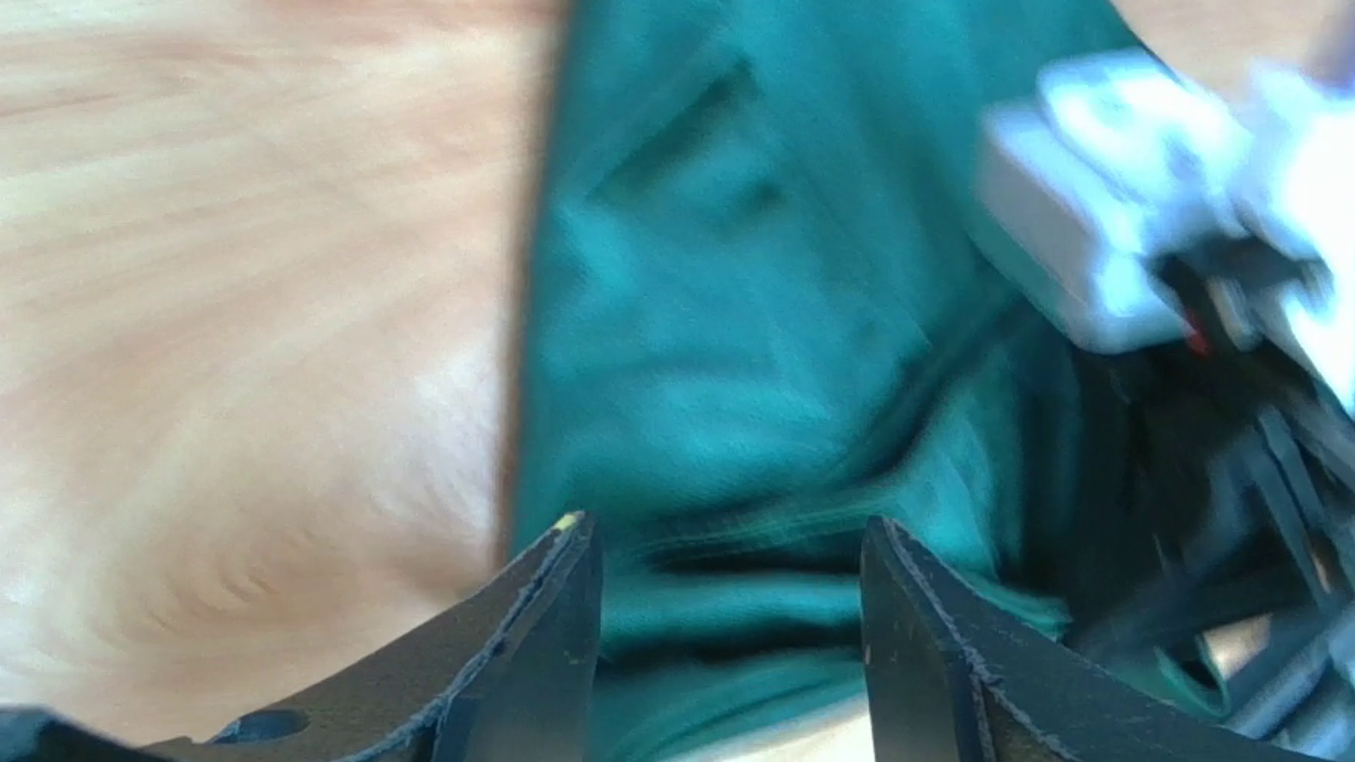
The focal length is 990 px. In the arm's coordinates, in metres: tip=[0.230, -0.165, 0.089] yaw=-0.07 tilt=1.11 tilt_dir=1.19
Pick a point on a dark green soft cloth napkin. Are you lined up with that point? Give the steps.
Dark green soft cloth napkin: at (793, 380)
Spot straight below the gripper: (535, 547)
Gap right in the picture: about 0.065 m
Gap up in the picture: about 0.044 m
Picture right, in the arm's axes = (cos(yaw), sin(yaw)) = (cos(-0.07), sin(-0.07)) = (0.998, -0.070)
Picture up, in the arm's axes = (-sin(yaw), cos(yaw)) = (0.070, 0.998)
Move = gap right * picture right + gap up * picture up = 0.065 * (0.998, -0.070) + 0.044 * (0.070, 0.998) = (0.068, 0.039) m
Goal = tip + move = (0.230, -0.165) + (0.068, 0.039) = (0.298, -0.126) m
Length of the move = sqrt(0.068^2 + 0.039^2) = 0.078 m
Lined up (within 0.02 m)? 0.078 >= 0.02, so no
